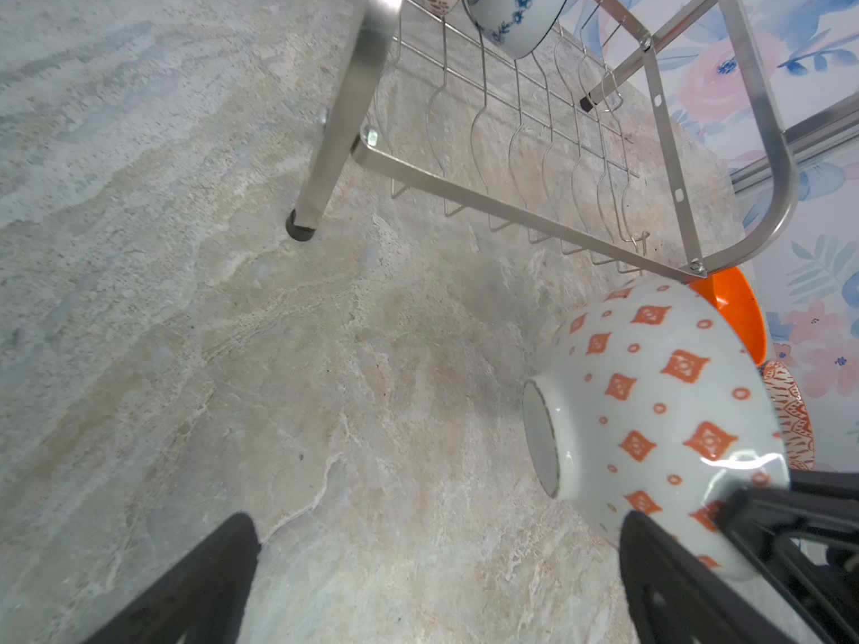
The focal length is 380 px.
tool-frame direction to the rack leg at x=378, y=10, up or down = up
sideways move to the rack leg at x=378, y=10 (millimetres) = left 19
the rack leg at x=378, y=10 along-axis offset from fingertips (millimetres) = 81
